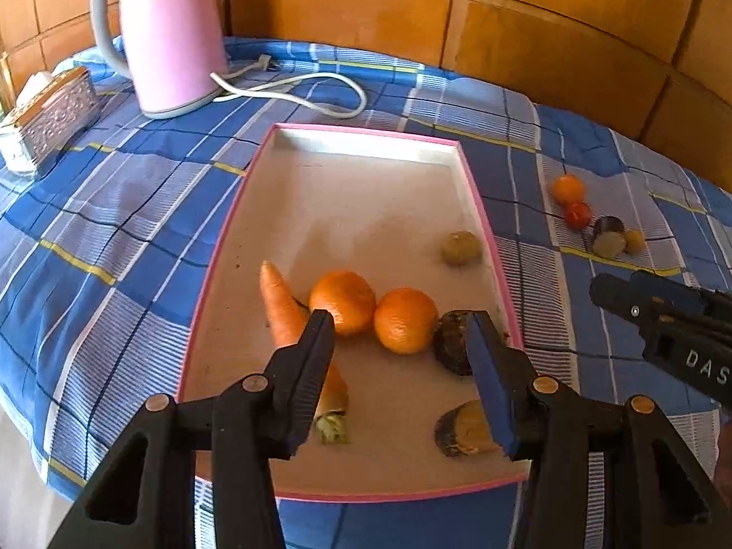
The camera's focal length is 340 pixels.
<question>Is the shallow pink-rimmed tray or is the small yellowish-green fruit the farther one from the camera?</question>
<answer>Of the shallow pink-rimmed tray and the small yellowish-green fruit, the camera is farther from the shallow pink-rimmed tray.</answer>
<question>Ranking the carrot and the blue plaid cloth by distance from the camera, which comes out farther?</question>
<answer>Between the blue plaid cloth and the carrot, the one that lies farther from the camera is the blue plaid cloth.</answer>
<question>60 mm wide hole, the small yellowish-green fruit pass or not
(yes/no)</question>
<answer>Yes.</answer>
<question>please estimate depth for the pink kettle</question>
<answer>The image puts the pink kettle at a depth of 295 mm.</answer>
